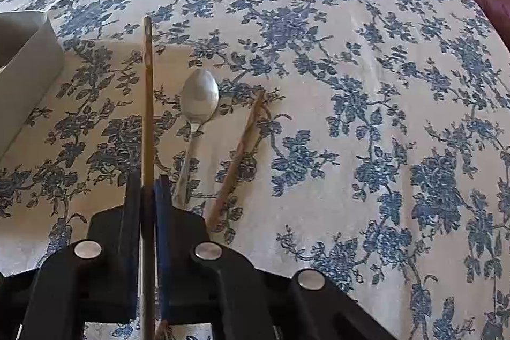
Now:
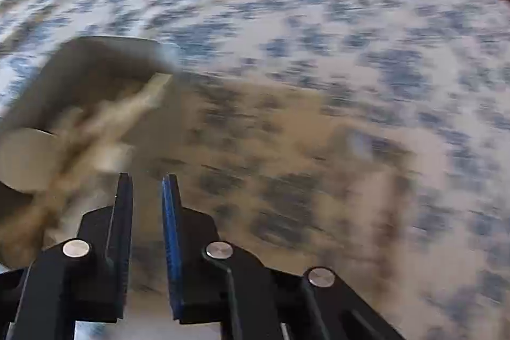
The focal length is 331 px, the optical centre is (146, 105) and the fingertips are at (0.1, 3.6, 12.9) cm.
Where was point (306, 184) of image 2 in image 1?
[153, 124]
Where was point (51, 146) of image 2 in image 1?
out of view
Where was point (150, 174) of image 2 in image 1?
[24, 121]
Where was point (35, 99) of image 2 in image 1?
out of view
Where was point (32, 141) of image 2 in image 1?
out of view
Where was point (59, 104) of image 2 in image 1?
out of view
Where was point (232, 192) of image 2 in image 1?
[83, 132]
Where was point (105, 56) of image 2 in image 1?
[4, 29]
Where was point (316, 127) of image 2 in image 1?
[176, 76]
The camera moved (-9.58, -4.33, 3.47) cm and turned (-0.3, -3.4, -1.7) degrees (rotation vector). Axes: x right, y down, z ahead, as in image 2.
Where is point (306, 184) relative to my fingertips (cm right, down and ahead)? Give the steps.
In image 1: (153, 124)
Lens distortion: too large to triangulate
Depth ≈ 21.4 cm
Right of the camera ≈ 11.5 cm
Down from the camera ≈ 5.7 cm
Offset = (right, down, depth) - fingertips = (11.5, 5.7, 21.4) - (0.1, 3.6, 12.9) = (11.4, 2.1, 8.5) cm
Between the fingers? no
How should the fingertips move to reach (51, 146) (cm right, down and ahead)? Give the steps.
In image 1: out of view, so can't triangulate
Depth ≈ 26.5 cm
Right of the camera ≈ -7.9 cm
Down from the camera ≈ 3.4 cm
Offset = (right, down, depth) - fingertips = (-7.9, 3.4, 26.5) - (0.1, 3.6, 12.9) = (-8.0, -0.2, 13.6) cm
Between the fingers? no
